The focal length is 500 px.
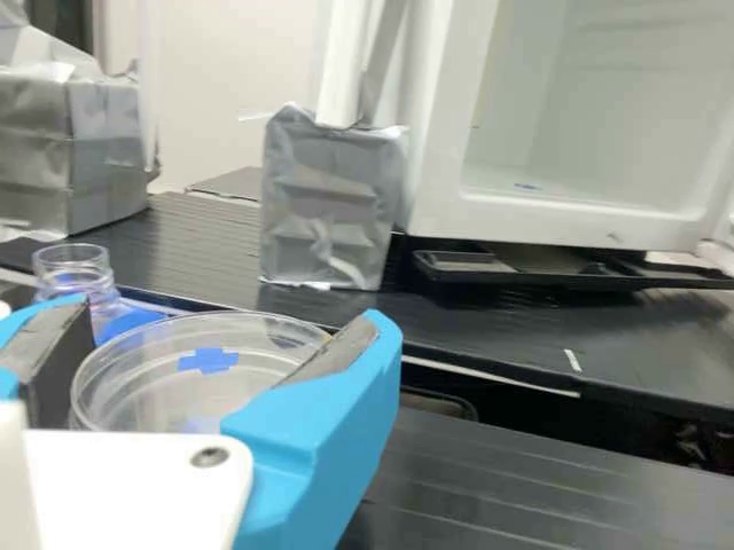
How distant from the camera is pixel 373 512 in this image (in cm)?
17.0

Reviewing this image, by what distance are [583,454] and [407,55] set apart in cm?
29.7

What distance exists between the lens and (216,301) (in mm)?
320

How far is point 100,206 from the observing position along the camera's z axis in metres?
0.412

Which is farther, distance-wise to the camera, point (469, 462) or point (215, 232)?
point (215, 232)

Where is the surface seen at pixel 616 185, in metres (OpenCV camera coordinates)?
(0.268, -0.098, 0.551)

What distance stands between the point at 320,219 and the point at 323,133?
58mm

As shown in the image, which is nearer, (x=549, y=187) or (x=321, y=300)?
(x=321, y=300)

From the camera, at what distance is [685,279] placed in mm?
433

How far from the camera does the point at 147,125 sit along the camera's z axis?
385 mm

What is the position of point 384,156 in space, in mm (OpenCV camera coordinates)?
(9, -80, 335)

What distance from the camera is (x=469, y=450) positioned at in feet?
0.675

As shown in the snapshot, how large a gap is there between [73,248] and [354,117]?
0.203m

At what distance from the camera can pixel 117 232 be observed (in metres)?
0.417

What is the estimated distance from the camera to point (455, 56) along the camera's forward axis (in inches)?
13.20

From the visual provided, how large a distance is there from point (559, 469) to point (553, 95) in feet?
1.845

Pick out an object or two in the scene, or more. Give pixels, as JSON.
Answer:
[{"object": "lid", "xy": [257, 332]}, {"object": "blue tape cross", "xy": [208, 361]}]

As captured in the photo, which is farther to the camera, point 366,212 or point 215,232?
point 215,232
